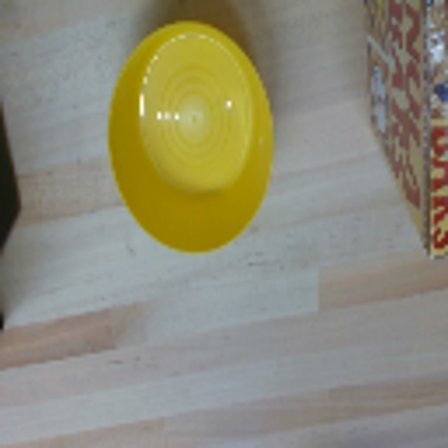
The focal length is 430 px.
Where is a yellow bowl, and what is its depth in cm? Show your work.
Pixel: (190, 127)
Endpoints: (110, 136), (271, 136)
Apparent size = 271 - 110 = 161 px
True size ≈ 11.5 cm
Depth = focal length × true size / apparent size = 430 × 11.5 / 161 = 30.7 cm
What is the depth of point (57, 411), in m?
0.45
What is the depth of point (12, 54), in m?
0.32
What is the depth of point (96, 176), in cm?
35.2
